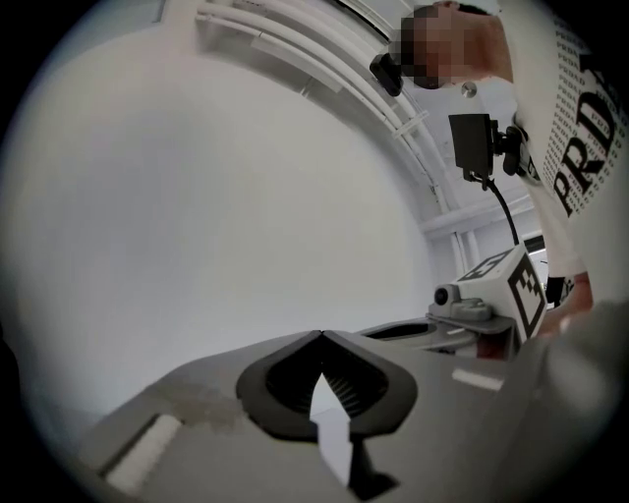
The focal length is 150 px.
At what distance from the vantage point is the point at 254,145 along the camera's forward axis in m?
0.55

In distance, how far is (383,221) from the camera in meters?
1.02

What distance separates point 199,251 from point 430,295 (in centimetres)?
191.6

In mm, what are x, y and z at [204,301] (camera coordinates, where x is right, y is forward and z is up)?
(-317, 355, -138)

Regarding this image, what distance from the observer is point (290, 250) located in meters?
0.55

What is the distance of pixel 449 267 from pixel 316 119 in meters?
2.18

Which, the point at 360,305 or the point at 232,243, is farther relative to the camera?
the point at 360,305

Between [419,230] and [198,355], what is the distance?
200.4cm

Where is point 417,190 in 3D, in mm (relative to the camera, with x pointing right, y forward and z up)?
(1553, 1926, 968)

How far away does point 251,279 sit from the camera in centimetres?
44.6

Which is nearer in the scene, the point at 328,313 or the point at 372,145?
the point at 328,313

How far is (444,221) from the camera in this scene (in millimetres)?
1349

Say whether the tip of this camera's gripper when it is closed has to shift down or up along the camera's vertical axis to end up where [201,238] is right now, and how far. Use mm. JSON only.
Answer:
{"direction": "up", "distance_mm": 98}

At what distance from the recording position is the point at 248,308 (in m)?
0.42

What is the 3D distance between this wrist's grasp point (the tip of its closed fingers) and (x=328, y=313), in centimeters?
50.6

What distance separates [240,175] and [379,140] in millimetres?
1946

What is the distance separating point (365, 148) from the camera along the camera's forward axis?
1.20m

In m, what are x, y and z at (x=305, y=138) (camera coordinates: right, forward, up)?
(-0.066, 0.756, 0.688)

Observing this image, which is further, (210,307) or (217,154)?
(217,154)

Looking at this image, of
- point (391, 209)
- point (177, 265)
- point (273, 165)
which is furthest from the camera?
point (391, 209)

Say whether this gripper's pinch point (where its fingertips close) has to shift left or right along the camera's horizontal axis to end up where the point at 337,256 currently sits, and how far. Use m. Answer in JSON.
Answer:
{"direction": "right", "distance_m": 0.090}

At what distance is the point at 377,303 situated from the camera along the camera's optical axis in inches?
30.35

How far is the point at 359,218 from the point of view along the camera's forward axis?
840 millimetres

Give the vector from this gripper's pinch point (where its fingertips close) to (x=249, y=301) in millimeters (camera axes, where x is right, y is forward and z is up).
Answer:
(-216, 316, -97)

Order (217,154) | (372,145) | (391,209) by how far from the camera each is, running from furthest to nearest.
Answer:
1. (372,145)
2. (391,209)
3. (217,154)

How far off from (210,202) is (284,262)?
1.073ft

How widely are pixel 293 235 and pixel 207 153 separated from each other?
0.47 m
